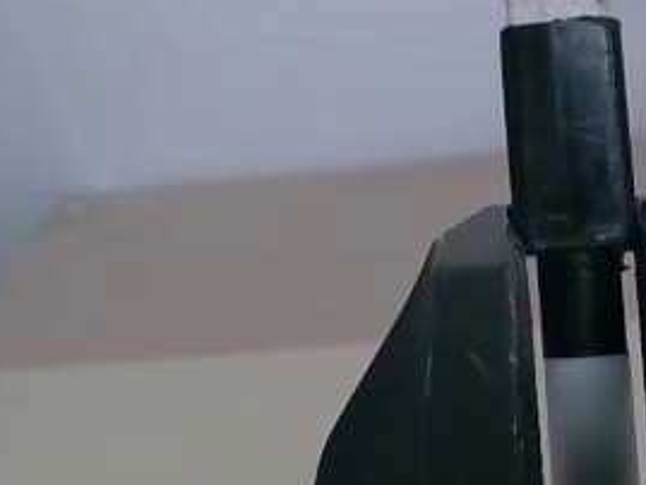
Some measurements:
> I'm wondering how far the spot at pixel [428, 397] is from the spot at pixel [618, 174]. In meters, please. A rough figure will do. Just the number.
0.04
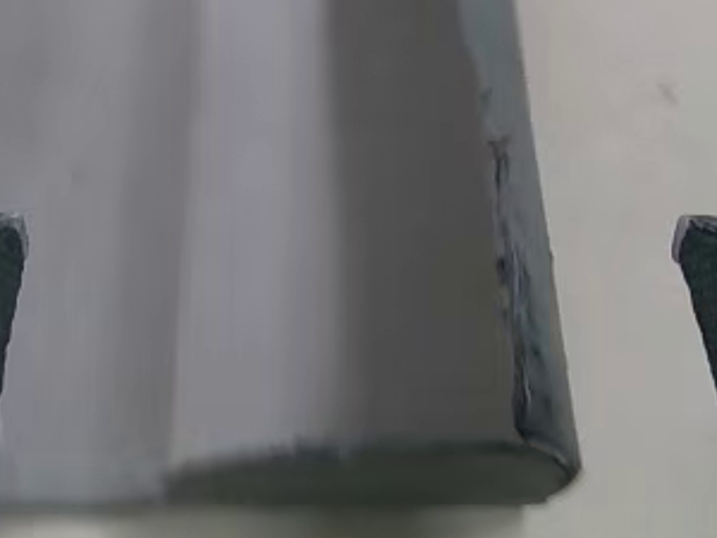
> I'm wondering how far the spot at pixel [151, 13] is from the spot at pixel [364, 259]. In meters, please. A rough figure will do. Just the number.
0.08
